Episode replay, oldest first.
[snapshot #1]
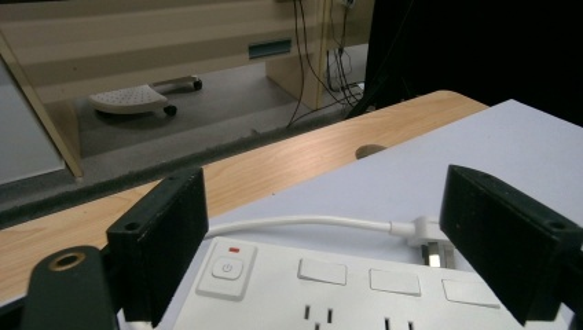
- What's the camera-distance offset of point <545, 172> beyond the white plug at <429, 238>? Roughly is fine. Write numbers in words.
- four inches
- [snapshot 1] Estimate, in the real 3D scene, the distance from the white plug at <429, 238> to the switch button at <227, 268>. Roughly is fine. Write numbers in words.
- five inches
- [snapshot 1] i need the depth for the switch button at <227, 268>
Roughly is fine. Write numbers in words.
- seven inches
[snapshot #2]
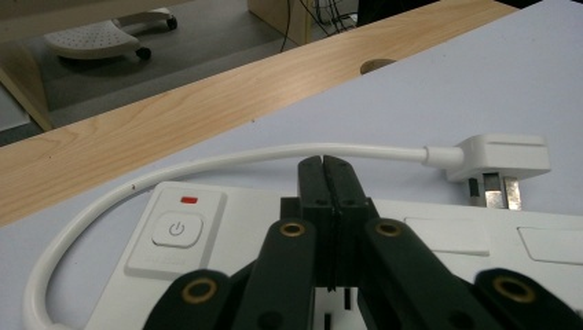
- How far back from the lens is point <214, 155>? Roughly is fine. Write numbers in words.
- seven inches
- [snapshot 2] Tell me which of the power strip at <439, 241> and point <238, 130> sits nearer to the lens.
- the power strip at <439, 241>
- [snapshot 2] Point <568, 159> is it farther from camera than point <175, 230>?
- yes
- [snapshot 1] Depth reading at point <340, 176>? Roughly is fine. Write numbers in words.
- twelve inches
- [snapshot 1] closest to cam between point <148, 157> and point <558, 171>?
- point <558, 171>
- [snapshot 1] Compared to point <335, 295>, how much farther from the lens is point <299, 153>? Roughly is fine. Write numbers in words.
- seven inches
